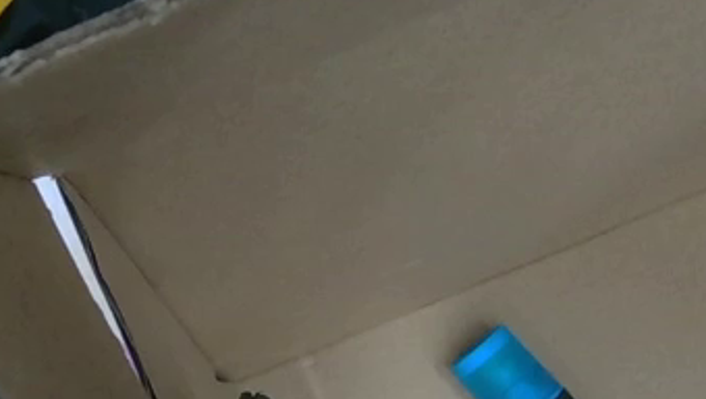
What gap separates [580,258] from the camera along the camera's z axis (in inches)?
14.60

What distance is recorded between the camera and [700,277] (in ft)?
1.219

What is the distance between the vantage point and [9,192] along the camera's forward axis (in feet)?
0.338

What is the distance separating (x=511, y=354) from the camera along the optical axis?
33.8 cm

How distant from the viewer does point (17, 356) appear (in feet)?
0.262

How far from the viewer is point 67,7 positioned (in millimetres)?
371

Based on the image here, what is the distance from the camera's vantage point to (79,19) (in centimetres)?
37.2

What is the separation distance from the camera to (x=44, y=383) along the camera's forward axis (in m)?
0.083
